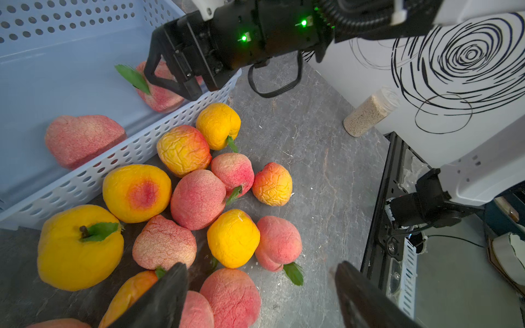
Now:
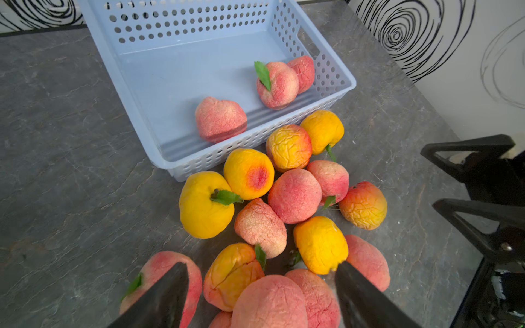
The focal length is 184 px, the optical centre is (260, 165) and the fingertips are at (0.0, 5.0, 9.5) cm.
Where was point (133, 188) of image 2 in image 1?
out of view
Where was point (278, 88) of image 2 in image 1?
[157, 90]
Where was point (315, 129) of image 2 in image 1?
[208, 124]
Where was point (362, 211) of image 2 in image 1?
[269, 192]
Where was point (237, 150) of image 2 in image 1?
[113, 171]
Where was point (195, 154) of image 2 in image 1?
[41, 191]
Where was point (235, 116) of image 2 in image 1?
[101, 132]
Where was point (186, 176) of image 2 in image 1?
[43, 223]
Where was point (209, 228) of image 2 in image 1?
[85, 275]
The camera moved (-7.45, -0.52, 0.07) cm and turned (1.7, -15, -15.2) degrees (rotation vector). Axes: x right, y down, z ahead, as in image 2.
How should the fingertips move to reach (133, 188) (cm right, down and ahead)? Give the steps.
Same point in image 1: out of view, so can't triangulate
Estimated depth ≈ 24.6 cm
Right of the camera ≈ -17.0 cm
Down from the camera ≈ 2.8 cm
From the fingertips = (right, down, depth) − fingertips = (-17.0, 2.8, 24.6) − (0.0, 5.0, 9.5) = (-17.0, -2.2, 15.1) cm
Between the fingers? no
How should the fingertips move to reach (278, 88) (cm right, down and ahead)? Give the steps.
Same point in image 1: (157, 90)
Lens distortion: small
Corrected for the turn = (157, 90) rotated by (-1.7, 15, 15.2) degrees = (233, 87)
Parallax in x = 233 − 278 = -45 px
Pixels from centre = 233 − 260 = -27 px
Depth = (focal length × move right − pixels from centre × move ahead) / parallax = (184 × (-7.45) − (-27) × 0.07) / (-45) = (-1370.8 − (-1.89)) / (-45) = -1368.91 / (-45) = 30.4 cm
Right of the camera ≈ 2.9 cm
Down from the camera ≈ -12.0 cm
From the fingertips = (right, down, depth) − fingertips = (2.9, -12.0, 30.4) − (0.0, 5.0, 9.5) = (2.9, -17.0, 20.9) cm
Between the fingers? no
